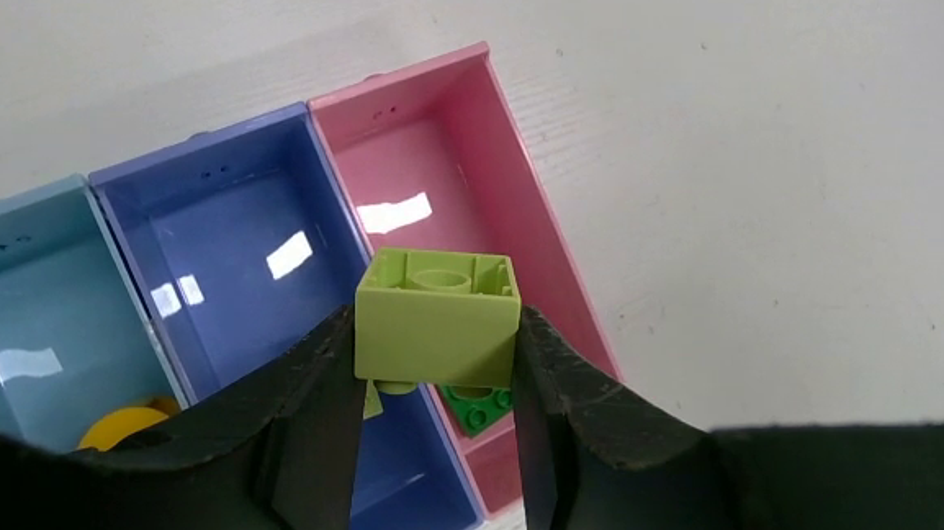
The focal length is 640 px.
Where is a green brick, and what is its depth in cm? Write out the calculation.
Position in the image: (436, 313)
Endpoints: (356, 313), (518, 323)
Apparent size = √((518 - 356)² + (323 - 313)²) = 162 px
True size ≈ 3.1 cm
Distance from the camera = focal length · true size / apparent size = 640 · 3.1 / 162 = 12.2 cm
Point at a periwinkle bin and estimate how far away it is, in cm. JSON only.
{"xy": [233, 221], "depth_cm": 28.3}
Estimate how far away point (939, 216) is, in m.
0.414
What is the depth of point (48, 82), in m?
0.268
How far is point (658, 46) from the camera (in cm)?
35.9
